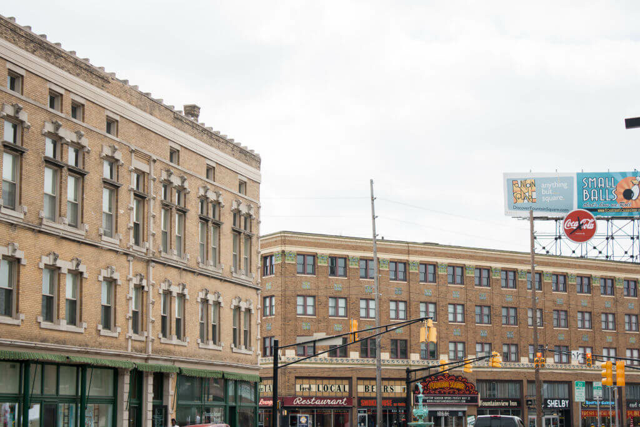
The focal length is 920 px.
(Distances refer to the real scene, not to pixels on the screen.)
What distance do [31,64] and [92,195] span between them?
18.3 ft

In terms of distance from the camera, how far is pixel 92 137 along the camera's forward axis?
35375mm

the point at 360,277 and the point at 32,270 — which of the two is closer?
the point at 32,270

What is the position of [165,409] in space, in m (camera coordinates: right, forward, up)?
(-6.59, 39.34, -8.36)

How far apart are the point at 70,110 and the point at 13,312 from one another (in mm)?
8216

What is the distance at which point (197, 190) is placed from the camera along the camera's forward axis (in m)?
42.7

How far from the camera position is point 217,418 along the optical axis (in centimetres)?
4353

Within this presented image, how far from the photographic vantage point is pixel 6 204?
3072 centimetres

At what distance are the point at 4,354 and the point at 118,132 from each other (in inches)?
436

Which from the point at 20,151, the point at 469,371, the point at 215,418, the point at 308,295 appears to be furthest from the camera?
the point at 308,295

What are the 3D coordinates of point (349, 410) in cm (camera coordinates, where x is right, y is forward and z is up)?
(245, 7625, -1625)

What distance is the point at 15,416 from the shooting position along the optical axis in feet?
101

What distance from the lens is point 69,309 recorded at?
33.8 meters

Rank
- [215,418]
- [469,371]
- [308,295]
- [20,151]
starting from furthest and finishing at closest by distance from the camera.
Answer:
1. [308,295]
2. [469,371]
3. [215,418]
4. [20,151]

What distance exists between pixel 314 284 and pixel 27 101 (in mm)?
46352

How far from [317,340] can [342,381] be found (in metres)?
38.4

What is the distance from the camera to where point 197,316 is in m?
42.3

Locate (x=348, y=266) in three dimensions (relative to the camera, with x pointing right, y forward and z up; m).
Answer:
(2.39, 77.75, -4.42)

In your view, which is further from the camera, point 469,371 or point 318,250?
point 318,250

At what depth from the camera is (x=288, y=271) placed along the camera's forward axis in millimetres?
75500

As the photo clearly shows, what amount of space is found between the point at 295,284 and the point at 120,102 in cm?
3989

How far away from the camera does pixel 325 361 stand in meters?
76.2

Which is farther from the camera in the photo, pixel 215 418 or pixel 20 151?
pixel 215 418
